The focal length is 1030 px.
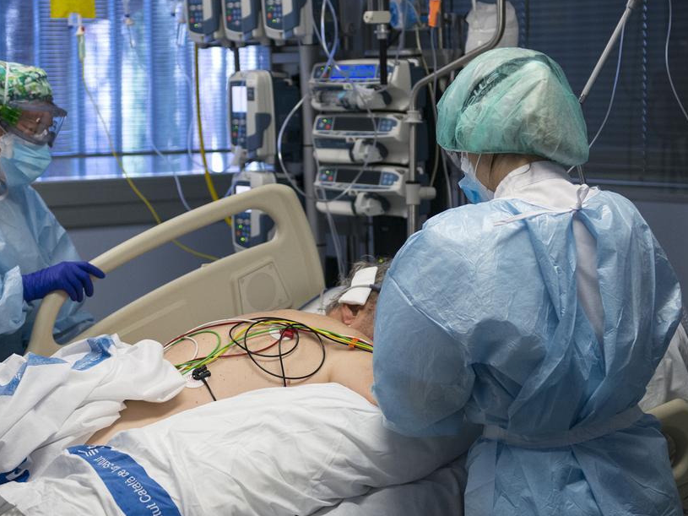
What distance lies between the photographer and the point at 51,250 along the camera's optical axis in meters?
2.83

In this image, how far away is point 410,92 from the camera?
313 centimetres

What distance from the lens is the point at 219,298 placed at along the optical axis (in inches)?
104

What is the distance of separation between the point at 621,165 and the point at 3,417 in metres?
2.27

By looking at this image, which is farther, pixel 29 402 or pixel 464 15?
pixel 464 15

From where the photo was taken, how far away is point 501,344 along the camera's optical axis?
157cm

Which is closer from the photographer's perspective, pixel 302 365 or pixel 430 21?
pixel 302 365

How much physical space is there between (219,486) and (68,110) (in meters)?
2.69

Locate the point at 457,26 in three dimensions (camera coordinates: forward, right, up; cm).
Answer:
(343, 38, 77)

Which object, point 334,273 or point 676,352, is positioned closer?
point 676,352

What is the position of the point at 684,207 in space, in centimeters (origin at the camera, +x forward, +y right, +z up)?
(323, 106, 16)

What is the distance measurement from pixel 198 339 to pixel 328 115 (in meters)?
1.24

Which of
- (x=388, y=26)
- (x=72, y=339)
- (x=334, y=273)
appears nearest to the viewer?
(x=72, y=339)

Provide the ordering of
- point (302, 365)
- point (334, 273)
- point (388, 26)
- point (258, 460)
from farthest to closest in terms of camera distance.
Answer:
1. point (334, 273)
2. point (388, 26)
3. point (302, 365)
4. point (258, 460)

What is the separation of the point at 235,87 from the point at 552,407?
2320 mm

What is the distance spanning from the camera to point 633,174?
11.2 feet

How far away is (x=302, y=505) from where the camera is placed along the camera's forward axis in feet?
5.97

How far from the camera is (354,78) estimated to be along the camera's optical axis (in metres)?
3.23

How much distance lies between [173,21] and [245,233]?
1.18m

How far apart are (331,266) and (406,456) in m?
2.02

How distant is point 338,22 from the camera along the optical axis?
3.42 meters

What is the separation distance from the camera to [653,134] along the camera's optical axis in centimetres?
333

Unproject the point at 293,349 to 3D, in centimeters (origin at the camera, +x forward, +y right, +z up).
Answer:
(226, -11, -20)
